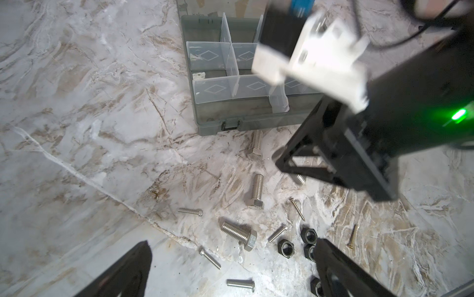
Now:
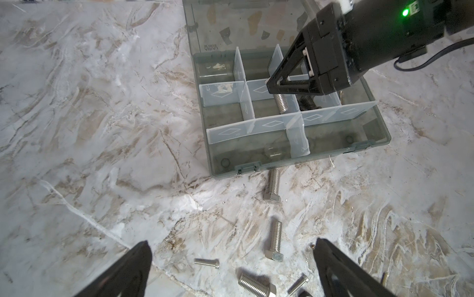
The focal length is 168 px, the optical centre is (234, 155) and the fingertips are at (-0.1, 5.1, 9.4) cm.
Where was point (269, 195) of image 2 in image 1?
[252, 150]
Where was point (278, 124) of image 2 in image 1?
[261, 87]
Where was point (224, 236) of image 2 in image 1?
[208, 188]
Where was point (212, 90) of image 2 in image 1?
[199, 52]
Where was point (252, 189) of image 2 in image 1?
[236, 147]
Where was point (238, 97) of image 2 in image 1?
[224, 62]
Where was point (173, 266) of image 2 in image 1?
[156, 214]
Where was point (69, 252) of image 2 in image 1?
[44, 198]
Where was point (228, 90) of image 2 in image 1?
[215, 53]
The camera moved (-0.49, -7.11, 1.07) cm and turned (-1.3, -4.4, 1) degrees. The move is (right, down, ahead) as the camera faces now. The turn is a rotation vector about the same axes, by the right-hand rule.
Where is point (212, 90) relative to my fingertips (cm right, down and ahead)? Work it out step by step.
In image 1: (199, 52)
Lens distortion: small
With the camera's turn undone = (199, 52) rotated by (1.3, 4.4, -1) degrees = (210, 49)
Parallax in y = 49 − 90 = -41 px
Pixels from centre = 49 − 155 = -106 px
Depth = (focal length × move down − pixels from centre × move ahead) ÷ parallax = (168 × (-7.11) − (-106) × 1.07) ÷ (-41) = (-1194.48 − (-113.42)) ÷ (-41) = -1081.06 ÷ (-41) = 26.4 cm
Right of the camera ≈ -3.3 cm
Down from the camera ≈ -9.6 cm
From the fingertips = (right, down, depth) − fingertips = (-3.3, -9.6, 26.4) − (-0.1, 5.1, 9.4) = (-3.2, -14.7, 17.0) cm
Between the fingers? no
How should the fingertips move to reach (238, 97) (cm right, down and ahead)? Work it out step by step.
In image 1: (224, 62)
Lens distortion: small, but non-square pixels can throw off triangulation
Estimated depth ≈ 29.4 cm
Right of the camera ≈ 0.8 cm
Down from the camera ≈ -9.6 cm
From the fingertips = (right, down, depth) − fingertips = (0.8, -9.6, 29.4) − (-0.1, 5.1, 9.4) = (0.9, -14.7, 20.0) cm
Between the fingers? no
